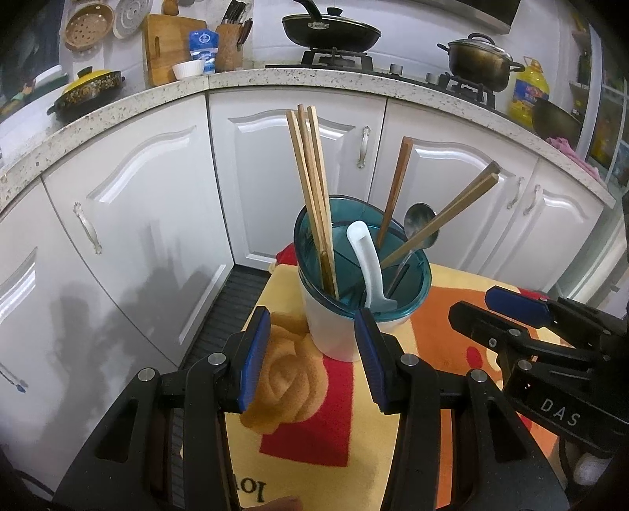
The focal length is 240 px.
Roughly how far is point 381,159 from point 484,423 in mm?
581

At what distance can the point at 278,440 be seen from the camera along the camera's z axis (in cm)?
18.5

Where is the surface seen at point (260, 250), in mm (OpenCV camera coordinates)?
(-182, -23, 862)

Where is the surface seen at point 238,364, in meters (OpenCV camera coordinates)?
(-0.025, 0.038, 0.076)

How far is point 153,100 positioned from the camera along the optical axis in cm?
31.2

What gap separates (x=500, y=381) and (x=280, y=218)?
0.688 m

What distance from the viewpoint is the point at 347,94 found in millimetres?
441

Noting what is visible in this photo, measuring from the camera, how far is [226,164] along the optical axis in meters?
0.636

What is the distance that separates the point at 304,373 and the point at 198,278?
0.571 m

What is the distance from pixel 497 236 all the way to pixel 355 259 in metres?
0.618

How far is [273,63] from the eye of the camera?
821mm

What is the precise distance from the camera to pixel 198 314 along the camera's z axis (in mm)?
713

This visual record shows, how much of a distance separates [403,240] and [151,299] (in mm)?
549

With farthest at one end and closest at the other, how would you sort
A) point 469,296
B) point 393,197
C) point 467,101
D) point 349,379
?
1. point 467,101
2. point 469,296
3. point 349,379
4. point 393,197

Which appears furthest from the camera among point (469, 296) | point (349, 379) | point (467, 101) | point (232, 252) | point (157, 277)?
point (232, 252)

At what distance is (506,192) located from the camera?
0.481 metres

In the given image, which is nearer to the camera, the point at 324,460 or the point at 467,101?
the point at 324,460

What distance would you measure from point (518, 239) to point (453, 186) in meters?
0.318

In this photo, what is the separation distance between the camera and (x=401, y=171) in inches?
7.95

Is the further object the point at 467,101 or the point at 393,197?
the point at 467,101

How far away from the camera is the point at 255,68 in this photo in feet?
2.759

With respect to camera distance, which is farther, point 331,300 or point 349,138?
point 349,138

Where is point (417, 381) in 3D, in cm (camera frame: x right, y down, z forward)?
(3.4, 4.0, 6.5)
